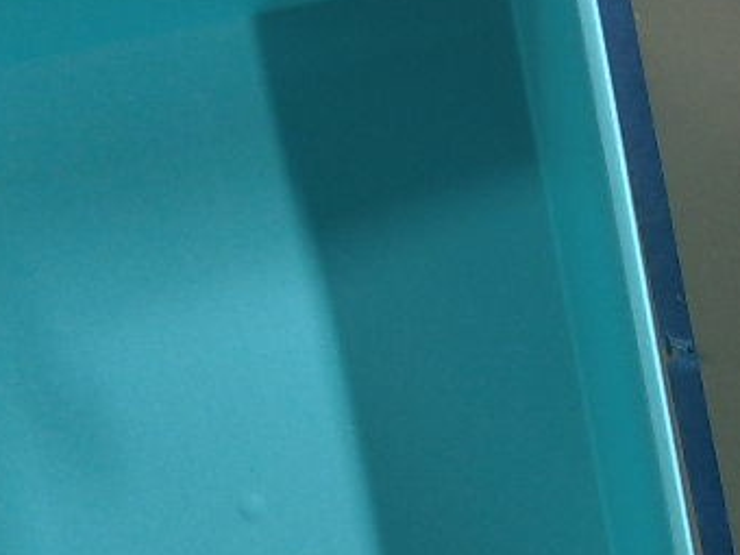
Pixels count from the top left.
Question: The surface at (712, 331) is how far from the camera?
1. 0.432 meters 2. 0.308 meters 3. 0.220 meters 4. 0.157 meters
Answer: 2. 0.308 meters

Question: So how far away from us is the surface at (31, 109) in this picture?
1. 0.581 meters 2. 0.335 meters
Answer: 2. 0.335 meters

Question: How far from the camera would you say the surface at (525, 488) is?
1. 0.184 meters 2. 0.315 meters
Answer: 2. 0.315 meters

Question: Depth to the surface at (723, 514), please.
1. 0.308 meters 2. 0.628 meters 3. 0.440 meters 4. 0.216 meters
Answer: 1. 0.308 meters

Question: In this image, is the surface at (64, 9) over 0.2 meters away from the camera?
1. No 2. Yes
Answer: 2. Yes

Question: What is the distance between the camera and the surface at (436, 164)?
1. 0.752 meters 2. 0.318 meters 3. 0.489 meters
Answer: 2. 0.318 meters

